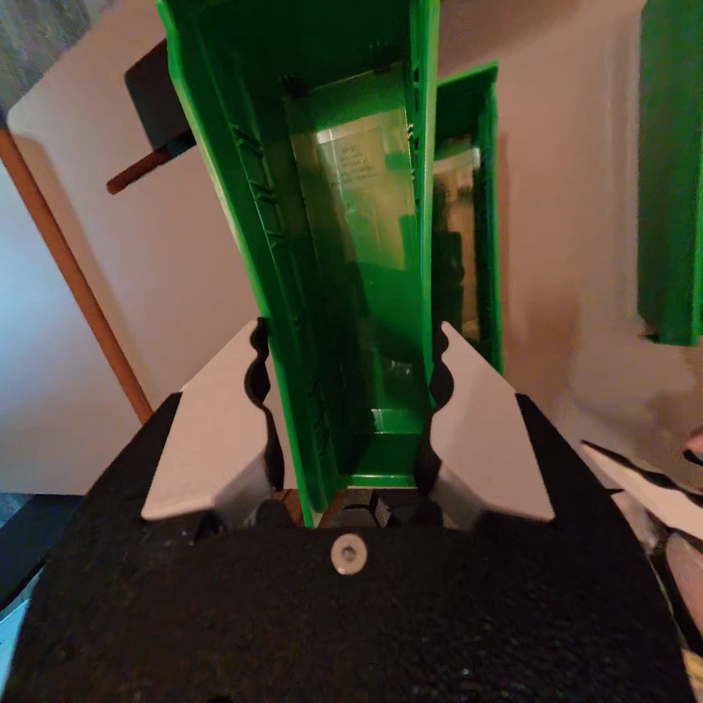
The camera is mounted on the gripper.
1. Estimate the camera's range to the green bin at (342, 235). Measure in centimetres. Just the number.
20.0
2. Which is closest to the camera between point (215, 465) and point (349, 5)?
point (215, 465)
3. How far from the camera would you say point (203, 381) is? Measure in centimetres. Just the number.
9.4
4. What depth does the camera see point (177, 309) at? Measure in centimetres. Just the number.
51.2
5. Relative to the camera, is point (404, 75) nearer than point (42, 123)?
yes
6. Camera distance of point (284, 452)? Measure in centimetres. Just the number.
54.7
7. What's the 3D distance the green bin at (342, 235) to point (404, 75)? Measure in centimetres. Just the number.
8.8
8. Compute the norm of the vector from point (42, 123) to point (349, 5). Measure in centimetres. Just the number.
63.2
